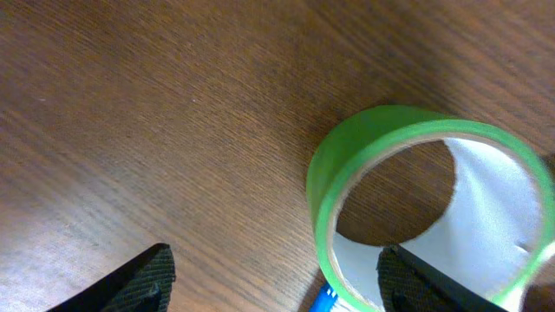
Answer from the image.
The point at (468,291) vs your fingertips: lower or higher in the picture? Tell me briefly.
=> In the picture, the point at (468,291) appears lower than the fingertips.
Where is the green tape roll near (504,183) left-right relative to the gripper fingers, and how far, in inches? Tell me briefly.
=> My estimate is 3.6 inches to the right.
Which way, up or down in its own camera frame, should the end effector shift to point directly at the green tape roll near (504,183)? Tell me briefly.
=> Up.
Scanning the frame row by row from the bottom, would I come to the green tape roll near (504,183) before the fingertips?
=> No.
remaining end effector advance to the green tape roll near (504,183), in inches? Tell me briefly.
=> It's 1.0 inches.
